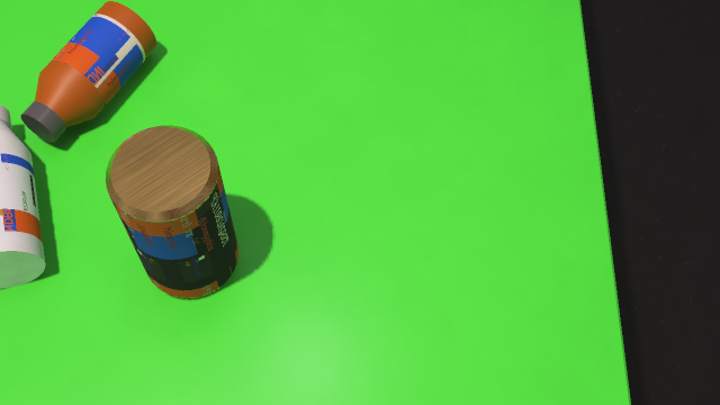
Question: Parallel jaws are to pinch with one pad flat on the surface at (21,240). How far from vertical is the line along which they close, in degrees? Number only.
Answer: 46

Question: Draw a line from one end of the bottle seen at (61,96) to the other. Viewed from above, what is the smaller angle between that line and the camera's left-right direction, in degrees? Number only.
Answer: 61

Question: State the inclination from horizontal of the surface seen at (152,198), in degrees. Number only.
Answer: 0

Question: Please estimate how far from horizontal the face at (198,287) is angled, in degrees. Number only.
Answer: 90

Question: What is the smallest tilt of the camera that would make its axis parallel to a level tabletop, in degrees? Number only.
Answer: 61

